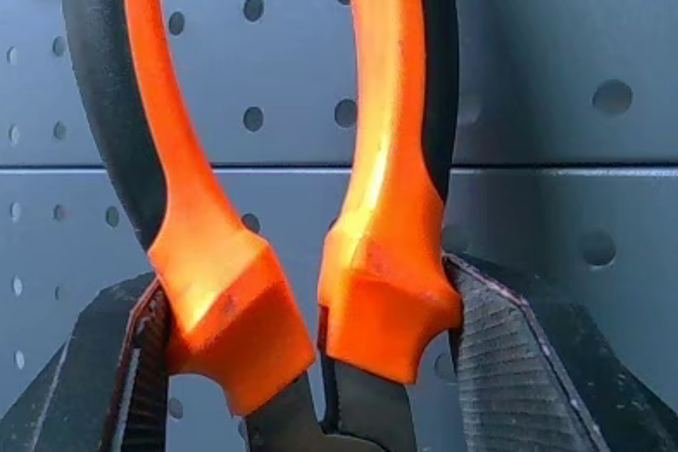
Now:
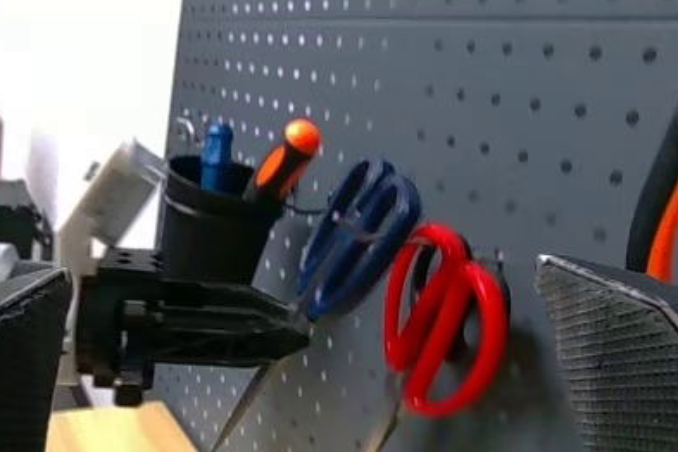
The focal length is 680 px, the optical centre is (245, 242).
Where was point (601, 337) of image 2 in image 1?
on the gripper
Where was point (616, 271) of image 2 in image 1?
on the gripper
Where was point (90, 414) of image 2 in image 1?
out of view
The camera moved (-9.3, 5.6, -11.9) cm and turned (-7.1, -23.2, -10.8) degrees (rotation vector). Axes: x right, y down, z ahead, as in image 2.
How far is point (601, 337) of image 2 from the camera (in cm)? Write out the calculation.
Match in image 1: it moves with the camera, so can't triangulate
Depth ≈ 8.7 cm
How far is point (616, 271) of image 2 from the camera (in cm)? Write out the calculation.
Match in image 1: it moves with the camera, so can't triangulate
Depth ≈ 9.1 cm
